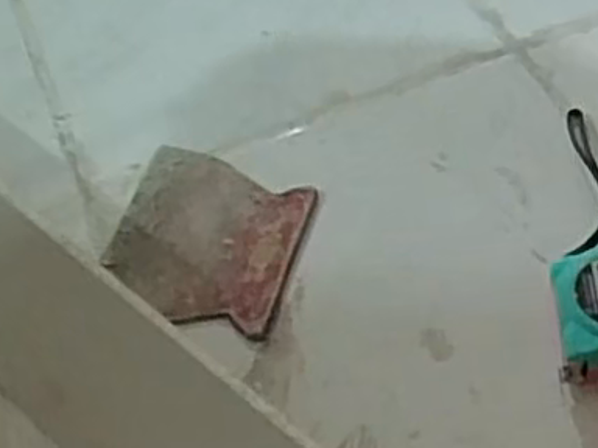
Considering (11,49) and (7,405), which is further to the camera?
(11,49)

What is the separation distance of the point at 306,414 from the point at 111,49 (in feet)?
1.020

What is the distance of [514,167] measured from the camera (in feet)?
1.961

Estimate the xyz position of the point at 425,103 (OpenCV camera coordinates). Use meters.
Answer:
(0.083, -0.079, 0.640)

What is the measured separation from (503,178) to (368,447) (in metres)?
0.193

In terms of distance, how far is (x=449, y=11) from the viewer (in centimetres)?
68.7

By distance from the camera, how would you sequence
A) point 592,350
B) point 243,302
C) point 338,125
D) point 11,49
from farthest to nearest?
point 11,49, point 338,125, point 243,302, point 592,350

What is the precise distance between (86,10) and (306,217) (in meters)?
0.247

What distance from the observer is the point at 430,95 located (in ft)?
2.112

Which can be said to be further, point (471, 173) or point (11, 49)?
point (11, 49)

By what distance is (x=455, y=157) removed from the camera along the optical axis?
23.95 inches

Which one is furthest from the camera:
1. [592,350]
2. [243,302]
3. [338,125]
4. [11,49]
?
[11,49]

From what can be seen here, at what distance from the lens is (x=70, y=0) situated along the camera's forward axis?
2.347 ft

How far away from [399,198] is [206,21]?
0.675 feet

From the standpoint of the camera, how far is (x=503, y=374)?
0.519 metres

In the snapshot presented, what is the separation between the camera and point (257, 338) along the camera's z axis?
54.5 centimetres

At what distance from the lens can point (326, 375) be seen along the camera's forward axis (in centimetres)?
52.5

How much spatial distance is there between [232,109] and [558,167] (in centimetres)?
21.1

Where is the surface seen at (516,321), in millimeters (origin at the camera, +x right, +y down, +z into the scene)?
(119, 53, 537)

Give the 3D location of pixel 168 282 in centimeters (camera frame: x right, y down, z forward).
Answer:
(-7.4, 3.3, 56.9)

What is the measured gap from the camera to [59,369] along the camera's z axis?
50.4 cm

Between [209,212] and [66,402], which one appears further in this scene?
[209,212]

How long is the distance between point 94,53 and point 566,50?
0.325 metres
